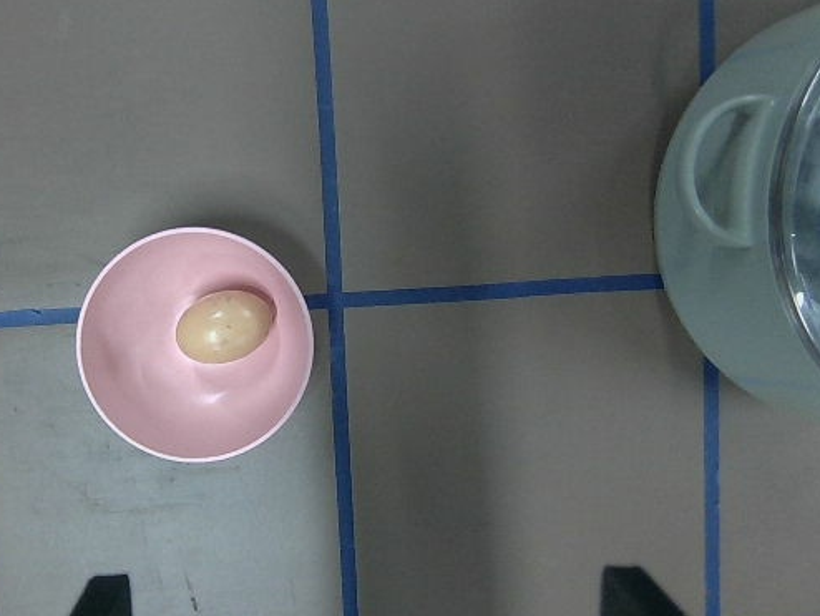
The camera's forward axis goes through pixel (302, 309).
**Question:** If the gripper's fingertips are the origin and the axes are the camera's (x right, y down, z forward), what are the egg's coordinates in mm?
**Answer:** (-59, -47, 298)

